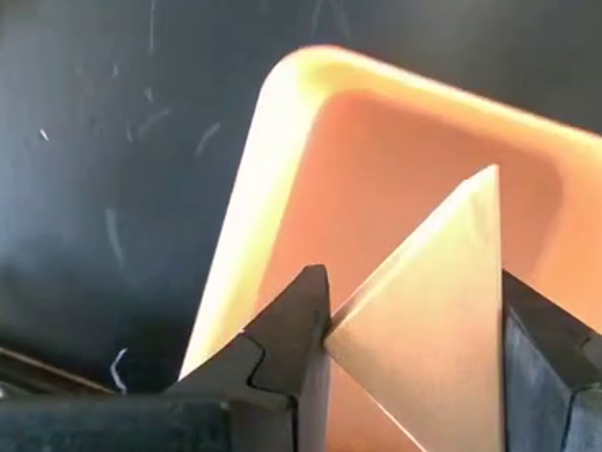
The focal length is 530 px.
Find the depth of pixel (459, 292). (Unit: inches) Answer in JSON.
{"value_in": 3.4}

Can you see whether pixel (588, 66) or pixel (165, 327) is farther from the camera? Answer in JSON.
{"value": "pixel (165, 327)"}

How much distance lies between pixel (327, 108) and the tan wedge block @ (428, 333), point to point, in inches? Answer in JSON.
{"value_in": 5.8}

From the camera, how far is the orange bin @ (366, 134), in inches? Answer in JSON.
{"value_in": 8.5}

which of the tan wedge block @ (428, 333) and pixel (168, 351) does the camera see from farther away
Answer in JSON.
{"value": "pixel (168, 351)"}

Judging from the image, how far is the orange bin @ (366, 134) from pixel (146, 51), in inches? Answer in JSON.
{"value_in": 4.0}

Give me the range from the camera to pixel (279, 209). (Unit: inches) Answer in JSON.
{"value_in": 9.1}

